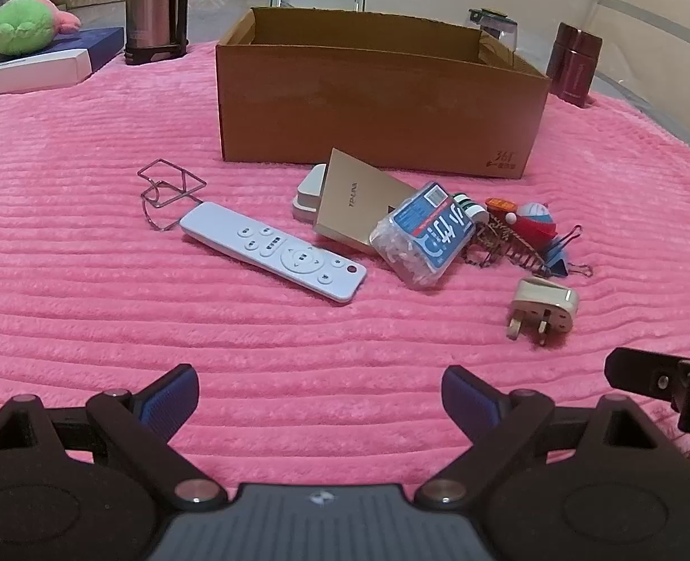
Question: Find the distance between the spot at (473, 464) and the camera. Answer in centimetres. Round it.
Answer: 7

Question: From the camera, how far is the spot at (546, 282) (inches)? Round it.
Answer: 11

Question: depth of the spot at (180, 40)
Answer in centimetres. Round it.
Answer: 68

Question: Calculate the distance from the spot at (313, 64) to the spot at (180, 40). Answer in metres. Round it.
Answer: 0.53

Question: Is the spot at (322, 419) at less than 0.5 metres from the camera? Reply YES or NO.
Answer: YES

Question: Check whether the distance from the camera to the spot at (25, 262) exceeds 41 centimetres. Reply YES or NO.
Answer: NO

